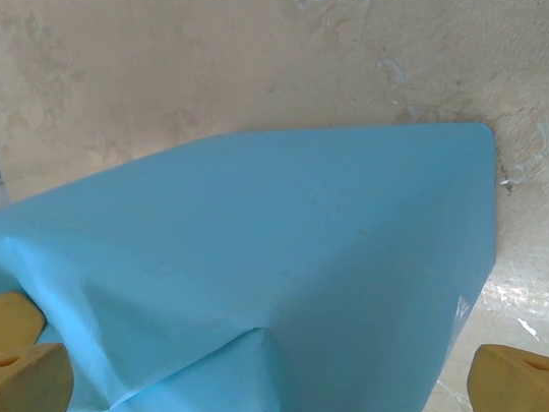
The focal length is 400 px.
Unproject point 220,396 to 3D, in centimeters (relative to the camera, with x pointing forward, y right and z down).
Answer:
(7.4, -1.0, 3.6)

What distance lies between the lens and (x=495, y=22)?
0.514 ft

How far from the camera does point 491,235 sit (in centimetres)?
17.0

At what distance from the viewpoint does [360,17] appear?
0.614 ft

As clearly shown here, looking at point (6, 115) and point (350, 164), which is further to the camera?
point (6, 115)

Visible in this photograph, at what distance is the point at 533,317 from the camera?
0.590ft

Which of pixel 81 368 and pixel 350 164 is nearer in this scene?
pixel 81 368

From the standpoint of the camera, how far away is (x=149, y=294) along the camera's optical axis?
0.274 ft

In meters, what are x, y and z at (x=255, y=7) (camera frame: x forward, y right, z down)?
(0.219, -0.010, -0.107)

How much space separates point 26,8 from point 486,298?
0.431 meters

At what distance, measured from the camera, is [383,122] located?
0.640 feet

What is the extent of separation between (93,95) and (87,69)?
0.021 m

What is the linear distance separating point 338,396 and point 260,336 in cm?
2.9

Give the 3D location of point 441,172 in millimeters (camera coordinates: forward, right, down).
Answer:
(126, 52, -10)

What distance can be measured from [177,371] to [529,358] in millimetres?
73

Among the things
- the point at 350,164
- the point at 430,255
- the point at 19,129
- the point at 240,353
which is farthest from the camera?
the point at 19,129

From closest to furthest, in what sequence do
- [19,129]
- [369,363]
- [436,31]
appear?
[369,363] → [436,31] → [19,129]

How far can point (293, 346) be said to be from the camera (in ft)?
0.236

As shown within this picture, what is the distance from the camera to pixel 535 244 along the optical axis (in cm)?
17.1

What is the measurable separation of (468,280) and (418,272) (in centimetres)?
4.9

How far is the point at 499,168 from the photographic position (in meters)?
0.171

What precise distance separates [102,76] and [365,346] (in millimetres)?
314
